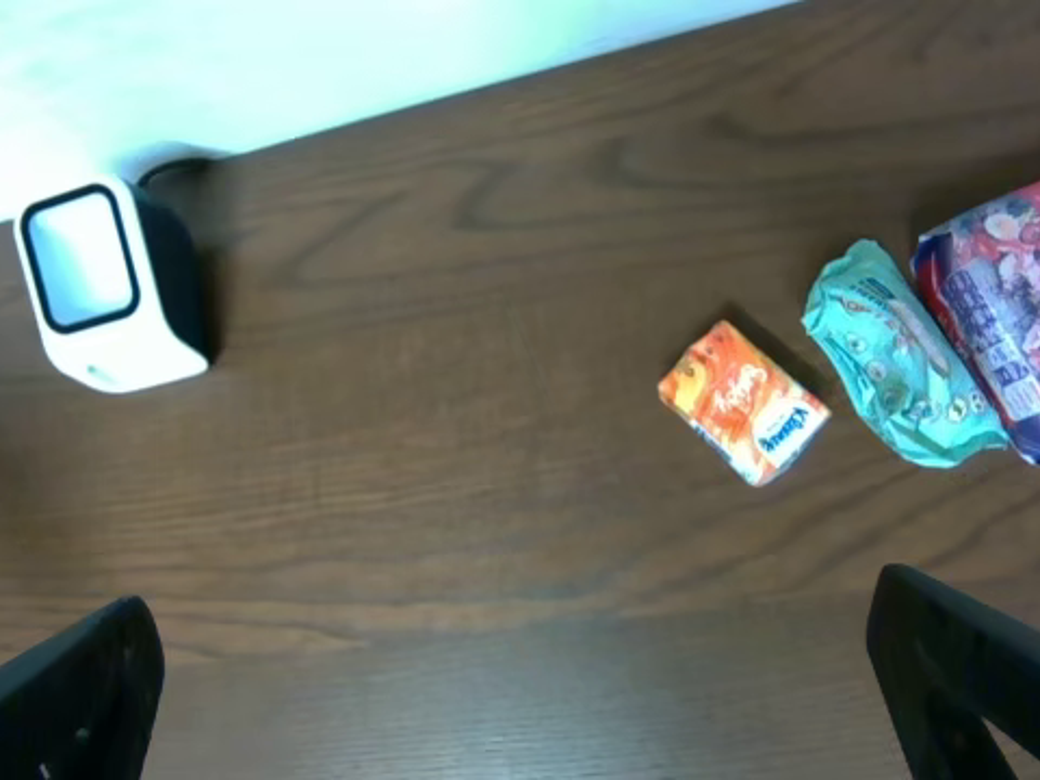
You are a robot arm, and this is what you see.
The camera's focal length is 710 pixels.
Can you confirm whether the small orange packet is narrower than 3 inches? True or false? True
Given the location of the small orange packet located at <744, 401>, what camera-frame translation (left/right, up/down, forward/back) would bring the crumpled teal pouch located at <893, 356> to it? Left by 3 inches, down by 1 inch, forward by 1 inch
